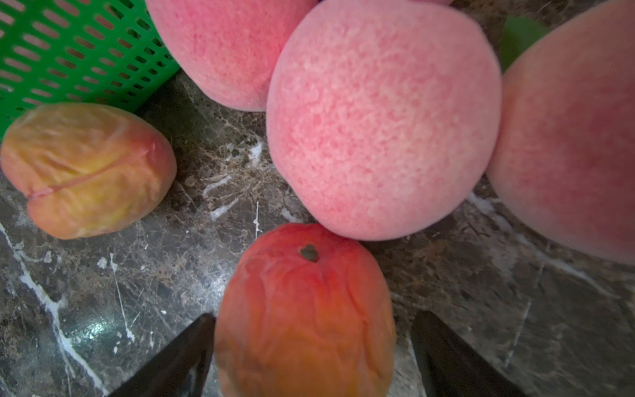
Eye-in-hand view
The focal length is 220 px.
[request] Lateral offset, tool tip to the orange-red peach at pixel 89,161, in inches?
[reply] Left: 4.4 inches
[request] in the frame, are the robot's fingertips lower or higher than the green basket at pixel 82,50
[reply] Lower
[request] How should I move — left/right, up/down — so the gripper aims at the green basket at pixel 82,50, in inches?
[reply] Left: 4.7 inches, then up: 3.9 inches
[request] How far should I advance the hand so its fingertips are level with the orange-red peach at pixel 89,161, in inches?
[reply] Approx. 1.6 inches
